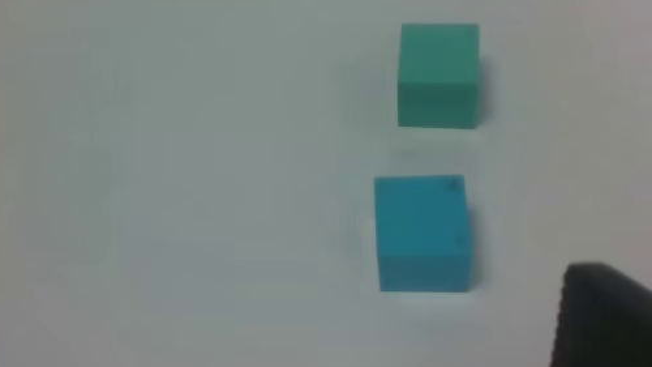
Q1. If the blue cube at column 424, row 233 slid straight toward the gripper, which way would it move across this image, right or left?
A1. left

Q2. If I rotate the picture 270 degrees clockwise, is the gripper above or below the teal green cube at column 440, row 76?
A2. below

